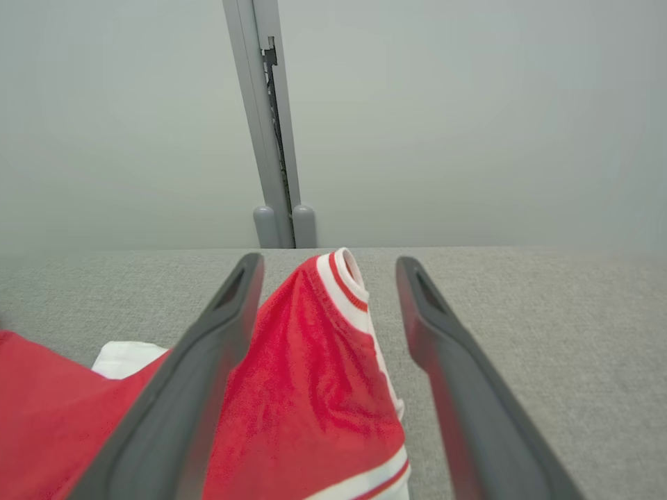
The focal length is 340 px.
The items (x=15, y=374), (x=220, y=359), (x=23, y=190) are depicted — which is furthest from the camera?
(x=23, y=190)

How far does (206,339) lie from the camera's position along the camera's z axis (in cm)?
7.5

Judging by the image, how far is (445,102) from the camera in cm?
45.2

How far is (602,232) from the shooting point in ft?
1.866

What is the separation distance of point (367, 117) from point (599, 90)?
30.2 centimetres

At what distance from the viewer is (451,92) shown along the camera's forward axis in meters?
0.443

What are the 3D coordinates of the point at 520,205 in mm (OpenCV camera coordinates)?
(305, -74, 549)

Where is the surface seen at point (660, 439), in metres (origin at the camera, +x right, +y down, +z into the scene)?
(0.181, 0.105, 0.178)

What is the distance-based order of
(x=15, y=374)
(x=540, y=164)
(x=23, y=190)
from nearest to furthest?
1. (x=15, y=374)
2. (x=540, y=164)
3. (x=23, y=190)

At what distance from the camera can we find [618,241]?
1.902ft

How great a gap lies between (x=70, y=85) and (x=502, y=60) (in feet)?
1.927

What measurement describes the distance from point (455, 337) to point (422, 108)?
452 millimetres

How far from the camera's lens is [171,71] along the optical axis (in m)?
0.449

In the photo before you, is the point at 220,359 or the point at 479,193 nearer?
the point at 220,359

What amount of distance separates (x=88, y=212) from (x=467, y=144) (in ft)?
2.177

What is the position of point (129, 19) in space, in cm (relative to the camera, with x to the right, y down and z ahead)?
(-25.6, -28.9, 40.9)

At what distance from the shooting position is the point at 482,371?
66mm

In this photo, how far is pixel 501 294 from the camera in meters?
0.267

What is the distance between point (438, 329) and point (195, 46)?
1.613 ft

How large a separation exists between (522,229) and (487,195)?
0.336 ft

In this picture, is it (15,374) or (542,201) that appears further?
(542,201)

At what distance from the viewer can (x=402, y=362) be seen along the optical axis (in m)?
0.219

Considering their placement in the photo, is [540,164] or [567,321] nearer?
[567,321]
